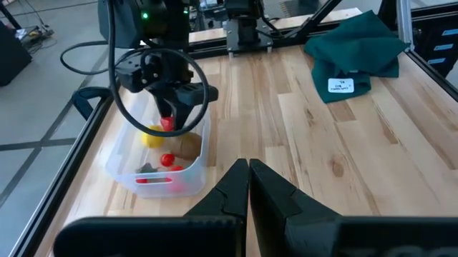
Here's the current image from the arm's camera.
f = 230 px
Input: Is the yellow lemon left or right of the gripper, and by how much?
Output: Left by 15.5 cm.
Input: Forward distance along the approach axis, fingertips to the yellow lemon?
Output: 30.0 cm.
